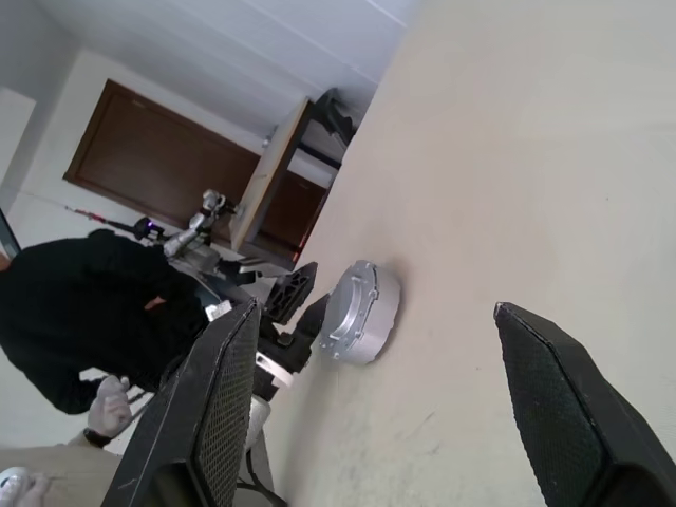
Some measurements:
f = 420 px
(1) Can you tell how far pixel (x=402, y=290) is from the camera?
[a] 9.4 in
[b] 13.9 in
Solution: b
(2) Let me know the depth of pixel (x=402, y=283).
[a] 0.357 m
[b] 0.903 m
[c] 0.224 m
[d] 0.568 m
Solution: a
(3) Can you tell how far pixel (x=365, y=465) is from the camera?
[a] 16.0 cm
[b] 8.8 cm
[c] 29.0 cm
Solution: c
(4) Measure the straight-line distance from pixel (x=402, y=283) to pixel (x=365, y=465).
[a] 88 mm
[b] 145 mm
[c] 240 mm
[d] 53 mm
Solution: b
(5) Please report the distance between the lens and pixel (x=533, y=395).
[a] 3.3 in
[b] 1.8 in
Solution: a
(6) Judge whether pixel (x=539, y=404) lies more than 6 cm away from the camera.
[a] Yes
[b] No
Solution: a
